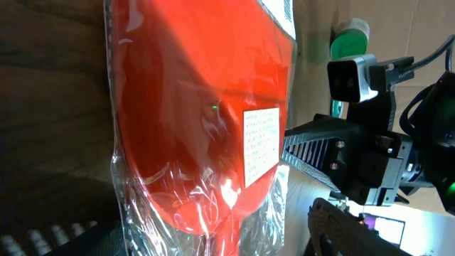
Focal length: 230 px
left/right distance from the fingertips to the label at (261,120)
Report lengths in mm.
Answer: 19 mm to the right
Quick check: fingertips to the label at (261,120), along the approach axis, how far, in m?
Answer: approximately 0.051 m
